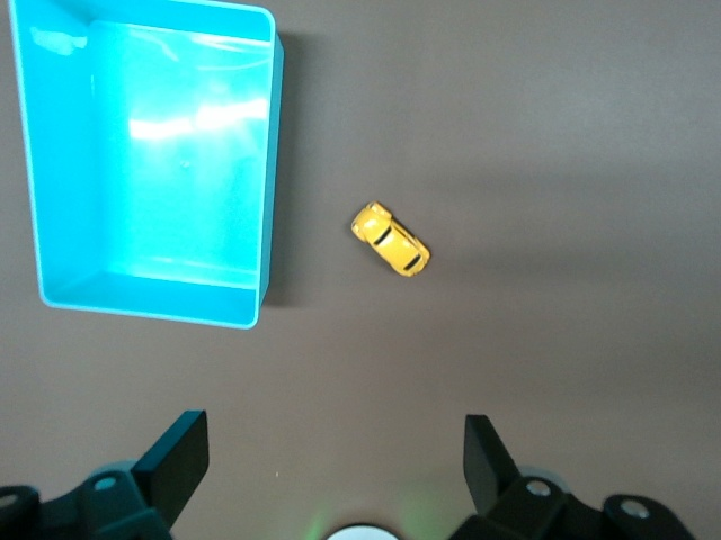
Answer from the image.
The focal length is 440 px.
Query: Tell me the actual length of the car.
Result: approximately 106 mm
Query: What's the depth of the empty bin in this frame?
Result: approximately 504 mm
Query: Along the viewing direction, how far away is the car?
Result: approximately 526 mm
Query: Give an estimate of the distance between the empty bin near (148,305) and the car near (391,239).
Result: approximately 295 mm
